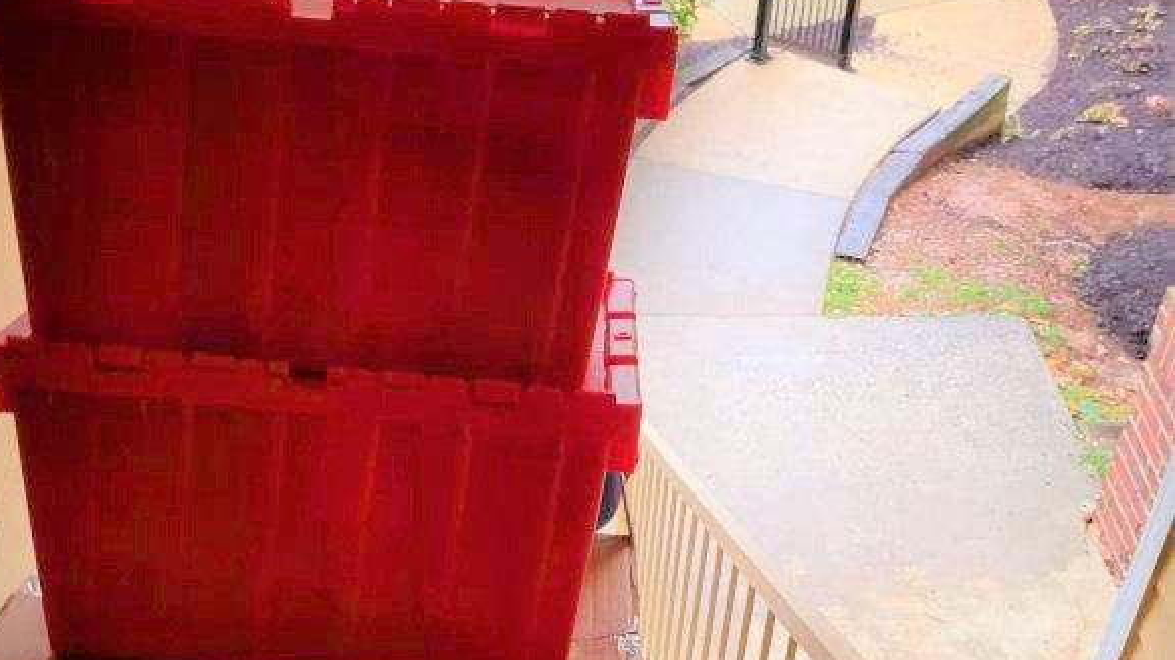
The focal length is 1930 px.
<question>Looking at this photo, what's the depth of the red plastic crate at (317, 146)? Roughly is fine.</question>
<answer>1.47 m</answer>
